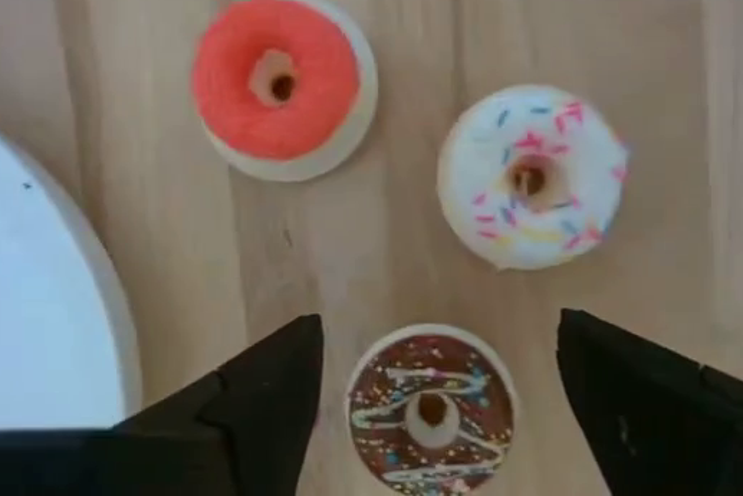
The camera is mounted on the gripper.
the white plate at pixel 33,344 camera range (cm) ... 14.1
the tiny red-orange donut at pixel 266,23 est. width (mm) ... 42
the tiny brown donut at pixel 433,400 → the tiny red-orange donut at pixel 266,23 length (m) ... 0.106
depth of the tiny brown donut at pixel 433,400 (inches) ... 4.9
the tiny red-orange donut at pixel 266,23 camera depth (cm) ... 11.6
